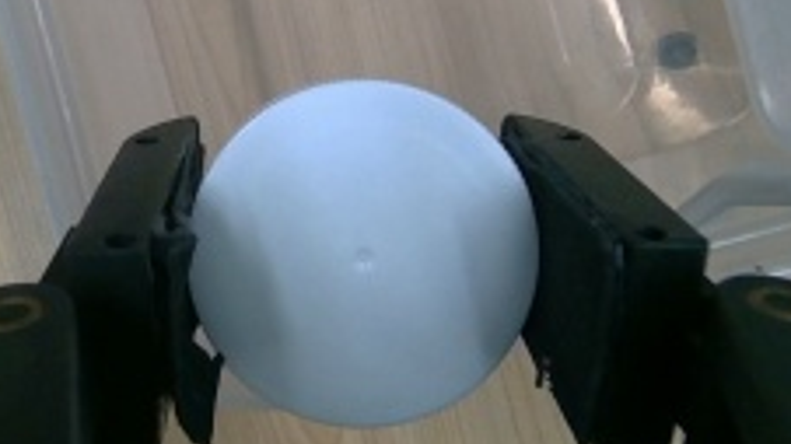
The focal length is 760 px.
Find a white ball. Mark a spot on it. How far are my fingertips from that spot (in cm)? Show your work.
Where the fingertips would meet: at (349, 181), depth: about 11.2 cm
White ball: at (365, 260), depth: about 8.3 cm
Ahead = object depth - fingertip depth = 8.3 - 11.2 = -2.9 cm
Right of the fingertips: about 0.0 cm
Down from the fingertips: about 0.7 cm
Distance = sqrt(ahead^2 + right^2 + down^2) = sqrt((-2.9)^2 + 0.0^2 + 0.7^2) = 3.0 cm
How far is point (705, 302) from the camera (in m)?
0.07
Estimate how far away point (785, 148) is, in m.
0.22
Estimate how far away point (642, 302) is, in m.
0.07
